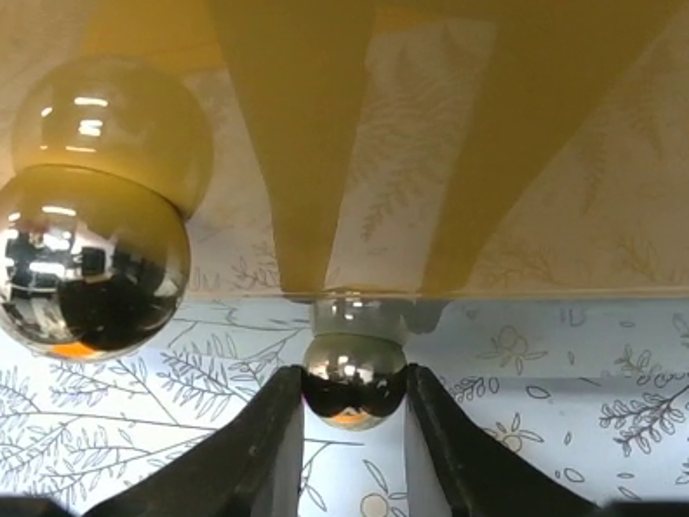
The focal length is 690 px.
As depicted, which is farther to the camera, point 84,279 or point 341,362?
point 341,362

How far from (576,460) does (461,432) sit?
0.295 ft

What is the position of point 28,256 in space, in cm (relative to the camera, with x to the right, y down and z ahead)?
(-3.2, 0.0, 7.0)

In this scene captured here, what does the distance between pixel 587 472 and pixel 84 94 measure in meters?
0.16

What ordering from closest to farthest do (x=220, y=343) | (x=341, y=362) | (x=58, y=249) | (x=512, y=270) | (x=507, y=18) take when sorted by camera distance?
1. (x=507, y=18)
2. (x=58, y=249)
3. (x=512, y=270)
4. (x=341, y=362)
5. (x=220, y=343)

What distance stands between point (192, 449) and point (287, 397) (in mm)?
26

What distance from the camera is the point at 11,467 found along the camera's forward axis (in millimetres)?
257

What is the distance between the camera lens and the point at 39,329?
0.234ft

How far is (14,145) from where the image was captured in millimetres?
73

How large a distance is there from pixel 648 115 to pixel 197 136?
0.04 m

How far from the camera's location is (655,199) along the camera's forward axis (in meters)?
0.07

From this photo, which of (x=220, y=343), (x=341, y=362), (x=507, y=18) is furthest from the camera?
(x=220, y=343)

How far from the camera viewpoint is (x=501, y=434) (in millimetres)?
184

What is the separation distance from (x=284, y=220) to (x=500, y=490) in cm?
4.1

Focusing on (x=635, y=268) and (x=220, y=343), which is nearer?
(x=635, y=268)

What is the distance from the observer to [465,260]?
0.295 feet

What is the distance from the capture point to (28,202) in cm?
7.0

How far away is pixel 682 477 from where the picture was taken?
0.533 ft

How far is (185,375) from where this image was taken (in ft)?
0.78

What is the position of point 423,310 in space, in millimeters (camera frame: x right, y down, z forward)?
(13, 9, 116)

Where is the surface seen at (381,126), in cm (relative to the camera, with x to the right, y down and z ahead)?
(0.3, -1.2, 6.2)

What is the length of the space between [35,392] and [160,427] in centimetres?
6.5
